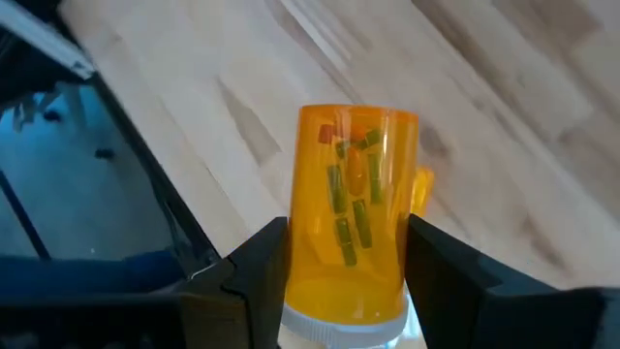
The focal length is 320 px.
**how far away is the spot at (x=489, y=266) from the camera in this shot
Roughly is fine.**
3 in from the camera.

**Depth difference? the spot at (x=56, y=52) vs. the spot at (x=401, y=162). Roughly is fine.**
Roughly 11 in farther from the camera.

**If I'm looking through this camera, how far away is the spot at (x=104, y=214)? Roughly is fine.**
About 60 in.

